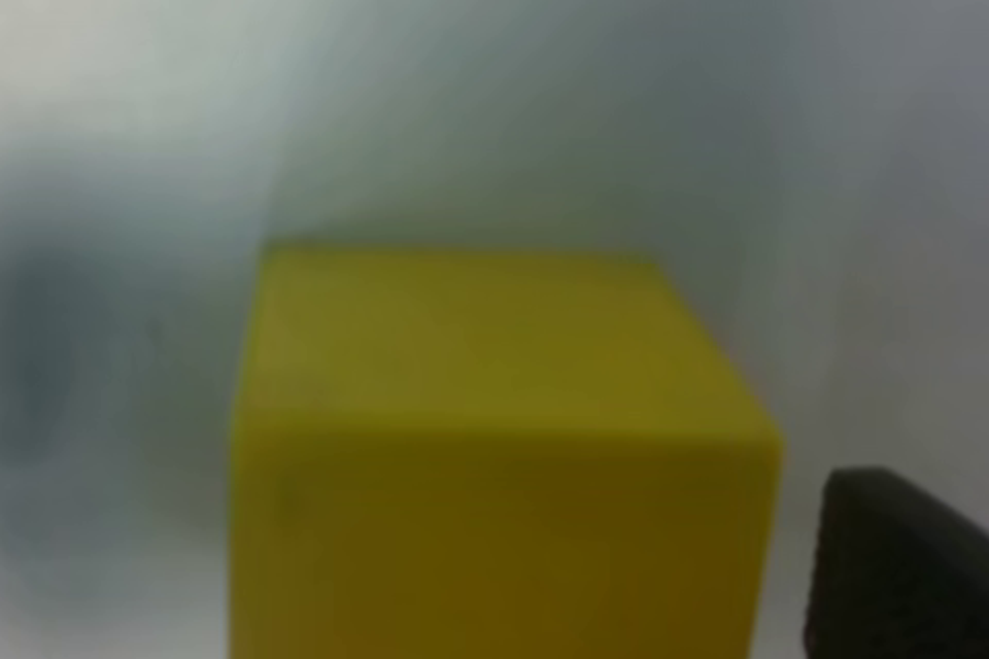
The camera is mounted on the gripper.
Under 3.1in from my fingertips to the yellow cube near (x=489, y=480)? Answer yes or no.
yes
